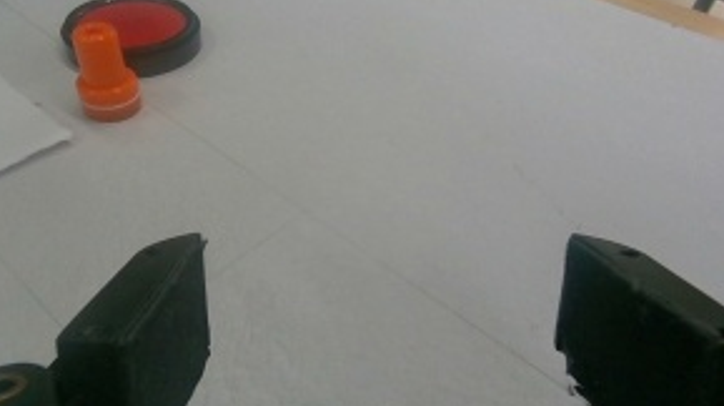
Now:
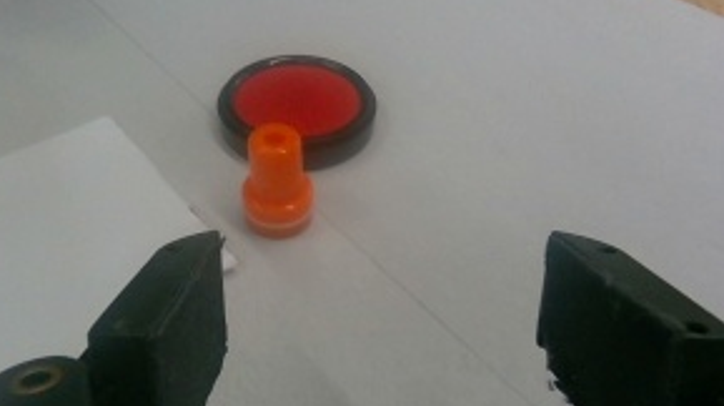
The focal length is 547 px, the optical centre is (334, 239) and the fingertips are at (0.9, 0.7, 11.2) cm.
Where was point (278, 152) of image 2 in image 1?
[97, 39]
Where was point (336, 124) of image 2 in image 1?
[163, 36]
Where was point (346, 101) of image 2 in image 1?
[173, 21]
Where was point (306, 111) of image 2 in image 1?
[137, 29]
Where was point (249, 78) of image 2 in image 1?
[88, 11]
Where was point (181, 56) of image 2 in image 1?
[31, 1]
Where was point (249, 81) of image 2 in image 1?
[88, 13]
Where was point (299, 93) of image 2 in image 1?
[131, 19]
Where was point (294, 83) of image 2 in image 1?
[127, 13]
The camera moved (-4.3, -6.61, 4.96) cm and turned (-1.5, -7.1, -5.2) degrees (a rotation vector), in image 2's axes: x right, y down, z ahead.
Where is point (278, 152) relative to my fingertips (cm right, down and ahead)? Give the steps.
Match in image 1: (97, 39)
Lens distortion: small
With the camera's turn undone = (97, 39) rotated by (1.5, 7.1, 5.2) degrees = (190, 14)
Disparity in y = 14 - 152 = -138 px
Pixels from centre = 14 - 239 = -225 px
Depth = (focal length × move down - pixels from centre × move ahead) / disparity = (547 × (-6.61) - (-225) × 4.96) / (-138) = (-3615.67 - (-1116)) / (-138) = -2499.67 / (-138) = 18.1 cm
Right of the camera = (x - centre x) × depth / focal length = (278 - 334) × 18.1 / 547 = -1.9 cm
Down from the camera = (y - centre y) × depth / focal length = (152 - 239) × 18.1 / 547 = -2.9 cm
Offset = (right, down, depth) - fingertips = (-1.9, -2.9, 18.1) - (0.9, 0.7, 11.2) = (-2.8, -3.6, 6.9) cm
If I closed now, would that point be between the fingertips? no
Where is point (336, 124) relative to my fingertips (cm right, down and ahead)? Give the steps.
Match in image 1: (163, 36)
Lens distortion: small
With the camera's turn undone = (163, 36) rotated by (1.5, 7.1, 5.2) degrees = (253, 14)
Disparity in y = 14 - 124 = -110 px
Pixels from centre = 14 - 239 = -225 px
Depth = (focal length × move down - pixels from centre × move ahead) / disparity = (547 × (-6.61) - (-225) × 4.96) / (-110) = (-3615.67 - (-1116)) / (-110) = -2499.67 / (-110) = 22.7 cm
Right of the camera = (x - centre x) × depth / focal length = (336 - 334) × 22.7 / 547 = 0.1 cm
Down from the camera = (y - centre y) × depth / focal length = (124 - 239) × 22.7 / 547 = -4.8 cm
Offset = (right, down, depth) - fingertips = (0.1, -4.8, 22.7) - (0.9, 0.7, 11.2) = (-0.8, -5.5, 11.5) cm
If I closed now, would that point be between the fingertips? no
